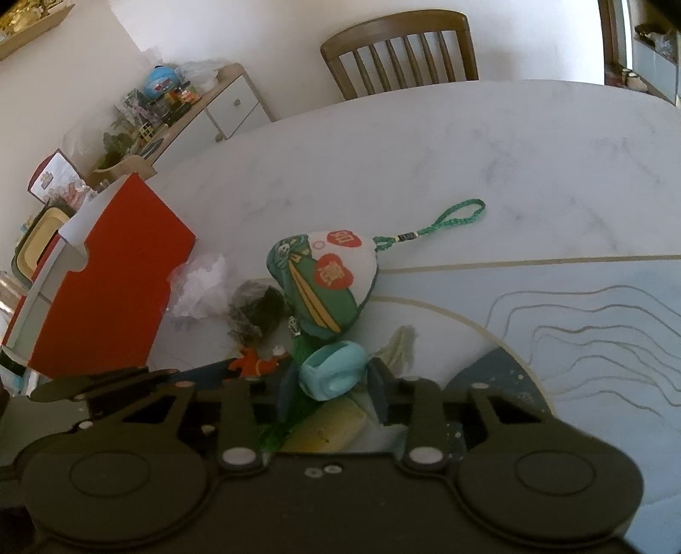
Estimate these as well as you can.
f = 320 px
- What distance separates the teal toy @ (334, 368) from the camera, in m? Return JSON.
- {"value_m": 0.127}
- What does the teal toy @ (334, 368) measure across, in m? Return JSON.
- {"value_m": 0.022}
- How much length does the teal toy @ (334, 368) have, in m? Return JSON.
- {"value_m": 0.031}
